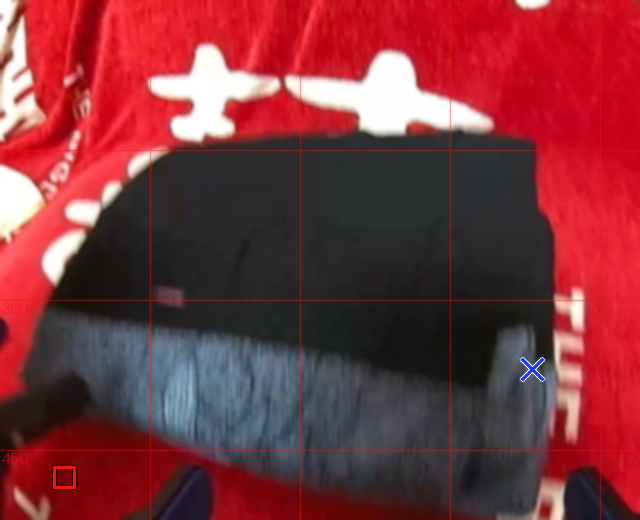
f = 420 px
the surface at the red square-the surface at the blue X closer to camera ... surface at the blue X
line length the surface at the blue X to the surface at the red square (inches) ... 10.3
